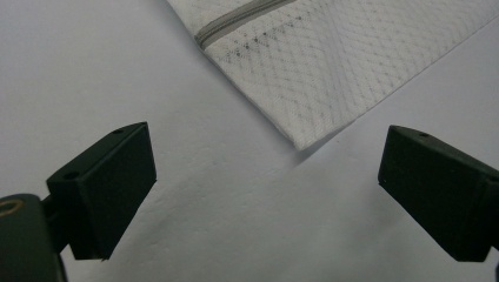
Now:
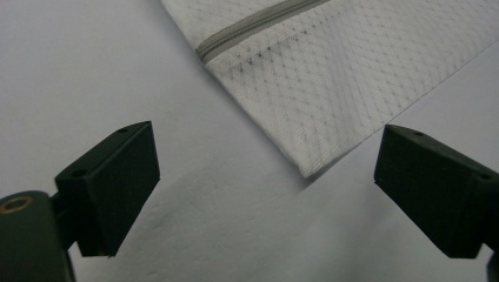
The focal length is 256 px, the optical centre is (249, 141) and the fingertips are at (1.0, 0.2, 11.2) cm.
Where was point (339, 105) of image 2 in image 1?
[333, 84]
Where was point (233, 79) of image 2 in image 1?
[230, 63]
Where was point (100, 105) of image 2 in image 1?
[104, 91]
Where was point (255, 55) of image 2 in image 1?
[252, 40]
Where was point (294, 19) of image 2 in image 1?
[289, 6]
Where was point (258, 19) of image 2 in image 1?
[254, 6]
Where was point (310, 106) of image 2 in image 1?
[304, 85]
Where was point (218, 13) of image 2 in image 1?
[216, 2]
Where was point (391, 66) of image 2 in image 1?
[384, 48]
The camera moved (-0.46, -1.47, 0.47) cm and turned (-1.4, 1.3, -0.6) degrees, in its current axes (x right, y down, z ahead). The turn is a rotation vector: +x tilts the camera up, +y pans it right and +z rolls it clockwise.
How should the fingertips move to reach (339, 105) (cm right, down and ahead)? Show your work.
In image 1: (333, 84)
Lens distortion: small
Corrected for the turn = (333, 84) rotated by (1.4, -1.3, 0.6) degrees = (328, 79)
Shift in y = 79 - 105 = -26 px
Pixels from centre = 79 - 141 = -62 px
Depth = (focal length × move down - pixels from centre × move ahead) / shift = (256 × (-1.47) - (-62) × 0.47) / (-26) = (-376.32 - (-29.14)) / (-26) = -347.18 / (-26) = 13.4 cm
Right of the camera = (x - centre x) × depth / focal length = (339 - 249) × 13.4 / 256 = 4.7 cm
Down from the camera = (y - centre y) × depth / focal length = (105 - 141) × 13.4 / 256 = -1.9 cm
From the fingertips = (right, down, depth) - fingertips = (4.7, -1.9, 13.4) - (1.0, 0.2, 11.2) = (3.7, -2.1, 2.2) cm
Between the fingers? no
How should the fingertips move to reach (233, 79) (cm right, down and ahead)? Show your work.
In image 1: (230, 63)
Lens distortion: small
Corrected for the turn = (230, 63) rotated by (1.4, -1.3, 0.6) degrees = (225, 56)
Shift in y = 56 - 79 = -23 px
Pixels from centre = 56 - 141 = -85 px
Depth = (focal length × move down - pixels from centre × move ahead) / shift = (256 × (-1.47) - (-85) × 0.47) / (-23) = (-376.32 - (-39.95)) / (-23) = -336.37 / (-23) = 14.6 cm
Right of the camera = (x - centre x) × depth / focal length = (233 - 249) × 14.6 / 256 = -0.9 cm
Down from the camera = (y - centre y) × depth / focal length = (79 - 141) × 14.6 / 256 = -3.5 cm
From the fingertips = (right, down, depth) - fingertips = (-0.9, -3.5, 14.6) - (1.0, 0.2, 11.2) = (-1.9, -3.7, 3.4) cm
Between the fingers? no
